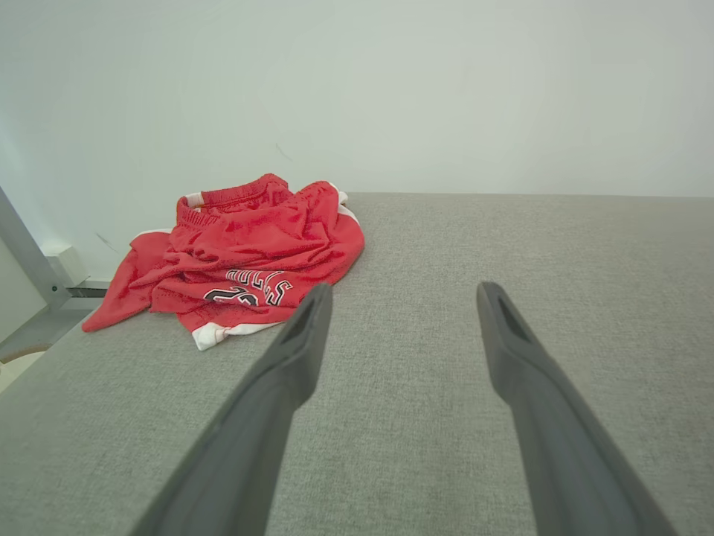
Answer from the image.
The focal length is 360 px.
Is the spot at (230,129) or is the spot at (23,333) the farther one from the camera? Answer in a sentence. As for the spot at (230,129) and the spot at (23,333), the farther away is the spot at (23,333).
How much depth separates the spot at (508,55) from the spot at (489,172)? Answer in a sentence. The camera's distance to the spot at (489,172) is greater than its distance to the spot at (508,55) by 0.085 metres.
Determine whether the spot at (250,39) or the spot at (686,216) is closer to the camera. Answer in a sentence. Between the spot at (250,39) and the spot at (686,216), the one more in the foreground is the spot at (686,216).
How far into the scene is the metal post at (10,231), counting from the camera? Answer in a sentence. From where the picture was taken, the metal post at (10,231) is about 0.740 metres away.
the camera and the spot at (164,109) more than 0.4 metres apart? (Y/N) Y
